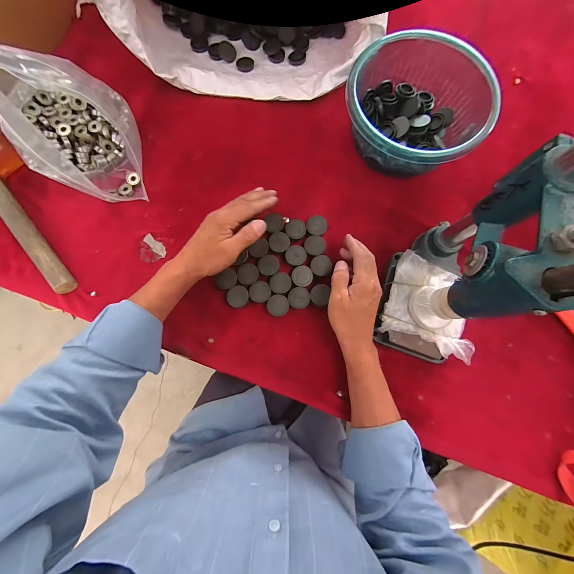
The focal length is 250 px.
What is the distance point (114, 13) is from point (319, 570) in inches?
28.65

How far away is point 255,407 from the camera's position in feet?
1.402

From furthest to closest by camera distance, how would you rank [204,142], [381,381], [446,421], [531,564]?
[531,564]
[204,142]
[446,421]
[381,381]

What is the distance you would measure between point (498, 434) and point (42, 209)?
2.580 feet

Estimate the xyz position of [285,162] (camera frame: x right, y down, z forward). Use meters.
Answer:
(-0.002, -0.212, 0.425)

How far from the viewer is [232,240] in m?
0.318

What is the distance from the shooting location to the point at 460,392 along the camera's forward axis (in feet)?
1.210

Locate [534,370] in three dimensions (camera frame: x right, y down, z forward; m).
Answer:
(0.370, 0.125, 0.373)

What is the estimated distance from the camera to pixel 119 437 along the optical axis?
314 mm

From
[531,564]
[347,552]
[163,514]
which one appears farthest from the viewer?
[531,564]

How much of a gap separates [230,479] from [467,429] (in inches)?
13.13

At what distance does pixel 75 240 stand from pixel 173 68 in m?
0.339

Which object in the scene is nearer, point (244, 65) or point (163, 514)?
point (163, 514)

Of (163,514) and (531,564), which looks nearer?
(163,514)

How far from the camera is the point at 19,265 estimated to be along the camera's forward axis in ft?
1.308

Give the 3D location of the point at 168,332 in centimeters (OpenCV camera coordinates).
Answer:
(-17.2, 6.6, 36.2)

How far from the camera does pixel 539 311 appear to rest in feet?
0.609

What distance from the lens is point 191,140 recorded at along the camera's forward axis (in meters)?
0.438

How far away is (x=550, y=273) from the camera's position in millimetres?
177

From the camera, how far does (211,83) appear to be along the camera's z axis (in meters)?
0.442

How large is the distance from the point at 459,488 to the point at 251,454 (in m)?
0.490

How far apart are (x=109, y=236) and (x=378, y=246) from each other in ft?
1.445
